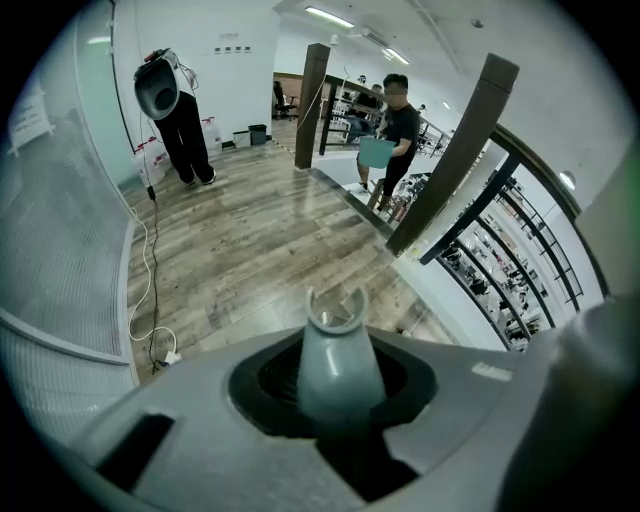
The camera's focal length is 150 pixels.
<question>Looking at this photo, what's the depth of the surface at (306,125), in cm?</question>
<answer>131.2 cm</answer>
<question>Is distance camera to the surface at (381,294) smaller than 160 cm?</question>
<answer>yes</answer>
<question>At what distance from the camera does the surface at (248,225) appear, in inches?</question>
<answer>41.9 in</answer>
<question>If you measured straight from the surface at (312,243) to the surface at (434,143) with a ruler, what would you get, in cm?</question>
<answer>539.1 cm</answer>
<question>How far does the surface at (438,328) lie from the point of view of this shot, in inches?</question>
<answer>32.3 in</answer>
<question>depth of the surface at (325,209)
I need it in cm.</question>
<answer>131.0 cm</answer>
